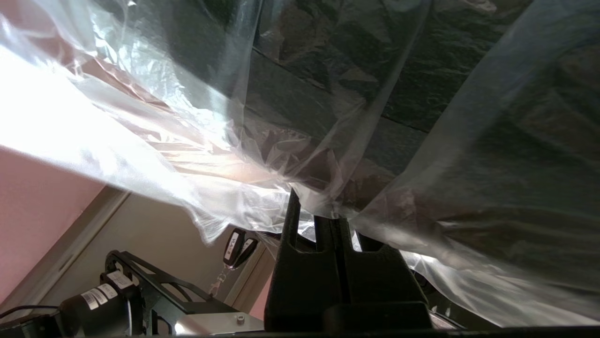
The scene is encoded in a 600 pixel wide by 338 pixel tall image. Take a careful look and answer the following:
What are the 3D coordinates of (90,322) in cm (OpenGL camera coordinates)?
(-29.4, -21.5, -42.3)

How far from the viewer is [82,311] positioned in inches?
16.70

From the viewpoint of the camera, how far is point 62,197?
0.56 metres

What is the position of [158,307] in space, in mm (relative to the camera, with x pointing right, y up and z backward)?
(-206, -202, -439)

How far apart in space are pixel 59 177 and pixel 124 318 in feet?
0.95

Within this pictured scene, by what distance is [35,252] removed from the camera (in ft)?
1.73

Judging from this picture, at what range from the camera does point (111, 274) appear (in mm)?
483

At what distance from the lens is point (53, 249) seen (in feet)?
1.78

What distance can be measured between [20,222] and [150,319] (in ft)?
0.95

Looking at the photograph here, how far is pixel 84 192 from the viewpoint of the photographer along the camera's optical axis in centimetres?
58.2

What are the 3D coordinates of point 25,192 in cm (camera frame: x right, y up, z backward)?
(-46.8, -4.0, -51.4)

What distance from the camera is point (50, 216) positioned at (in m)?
0.54

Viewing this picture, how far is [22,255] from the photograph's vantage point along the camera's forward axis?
0.52m

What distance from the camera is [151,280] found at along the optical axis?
0.45m

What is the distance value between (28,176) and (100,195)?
4.46 inches
